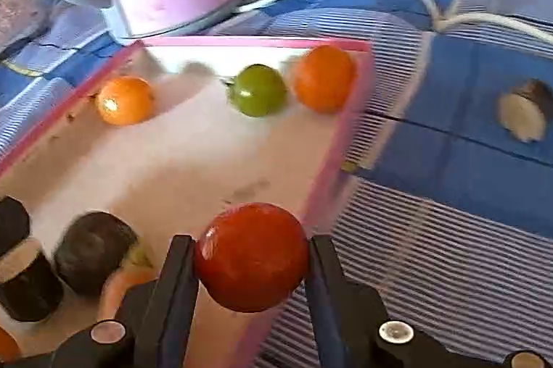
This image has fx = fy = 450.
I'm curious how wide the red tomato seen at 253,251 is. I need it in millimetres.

Approximately 29 millimetres.

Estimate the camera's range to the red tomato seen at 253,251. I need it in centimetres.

Approximately 10.6 centimetres.

